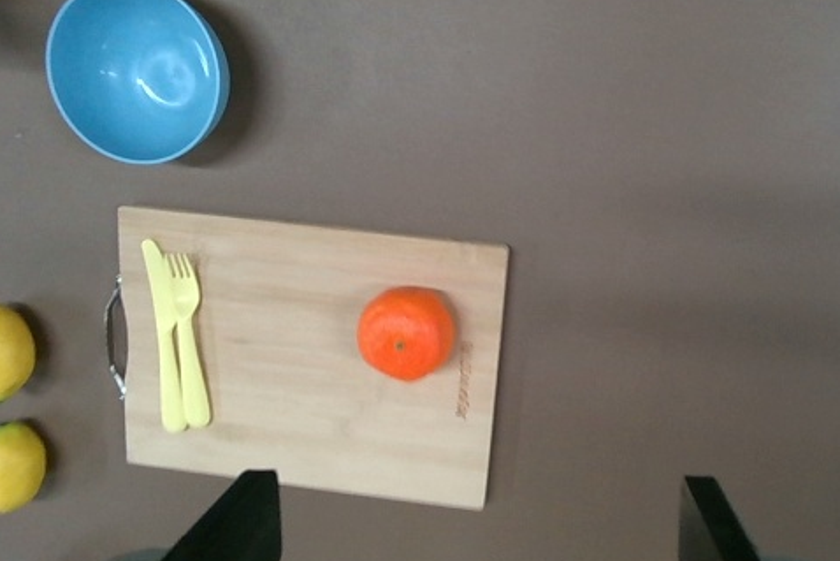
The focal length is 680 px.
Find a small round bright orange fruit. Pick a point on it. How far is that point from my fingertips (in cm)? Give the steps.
Where the fingertips would meet: pixel (481, 513), depth ≈ 16.4 cm
Small round bright orange fruit: pixel (406, 327), depth ≈ 51.9 cm
Ahead = object depth - fingertip depth = 51.9 - 16.4 = 35.5 cm
Right of the fingertips ≈ -7.9 cm
Down from the fingertips ≈ -0.7 cm
Total distance = √(ahead² + right² + down²) = √(35.5² + (-7.9)² + (-0.7)²) = 36.4 cm
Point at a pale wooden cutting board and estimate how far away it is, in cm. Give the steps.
Pixel: (301, 410)
Edge pixels: (128, 339), (495, 377)
Apparent span = √((495 - 128)² + (377 - 339)²) = 369 px
Real span ≈ 32.7 cm
Depth = focal length · real span / apparent span = 680 · 32.7 / 369 = 60.3 cm
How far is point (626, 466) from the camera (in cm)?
60.4
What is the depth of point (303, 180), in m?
0.569
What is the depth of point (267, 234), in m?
0.568
